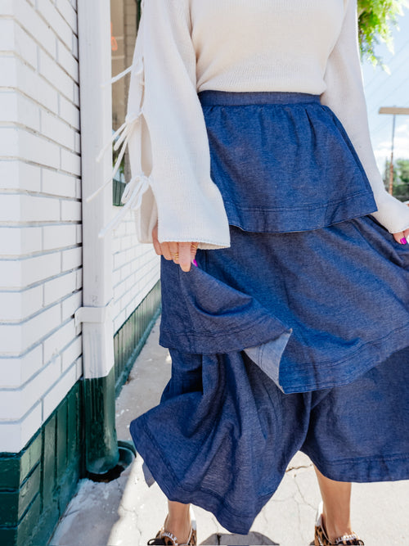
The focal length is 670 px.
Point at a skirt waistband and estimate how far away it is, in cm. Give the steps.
Pixel: (254, 98)
Endpoints: (199, 98), (318, 98)
Size in the image = 318 - 199 = 119 px
Real size ≈ 31.0 cm
Depth = focal length × real size / size in the image = 670 × 31.0 / 119 = 174.5 cm
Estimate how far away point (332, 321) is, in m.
1.705
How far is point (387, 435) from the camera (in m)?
1.789
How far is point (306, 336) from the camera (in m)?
1.687
